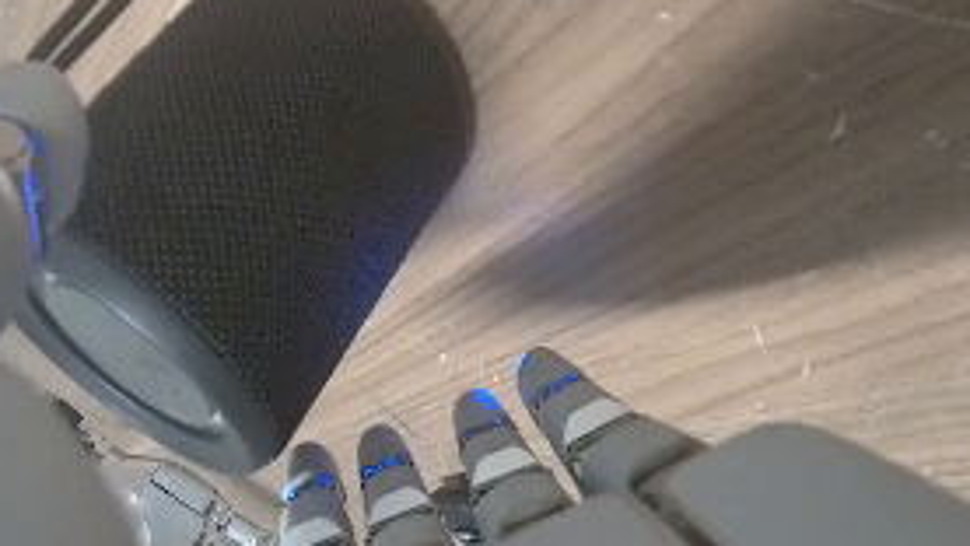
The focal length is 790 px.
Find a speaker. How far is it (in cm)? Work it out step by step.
Pixel: (281, 124)
Edges: (102, 94), (391, 278)
Apparent span = √((391 - 102)² + (278 - 94)²) = 343 px
Actual span ≈ 7.2 cm
Distance from the camera = focal length × actual span / apparent span = 790 × 7.2 / 343 = 16.6 cm
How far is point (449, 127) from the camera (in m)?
0.196
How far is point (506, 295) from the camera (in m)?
0.260
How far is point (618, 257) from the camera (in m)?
0.221
